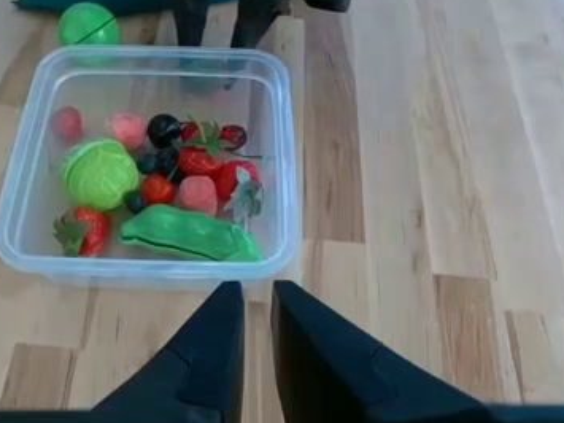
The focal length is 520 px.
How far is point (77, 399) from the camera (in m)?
0.303
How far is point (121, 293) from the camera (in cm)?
33.6
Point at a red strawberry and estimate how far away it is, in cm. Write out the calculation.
Location: (83, 223)
Edge pixels: (54, 231), (110, 231)
Span in pixels = 110 - 54 = 56 px
Real span ≈ 3.7 cm
Depth = focal length × real span / span in pixels = 520 × 3.7 / 56 = 34.4 cm
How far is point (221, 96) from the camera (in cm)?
42.0
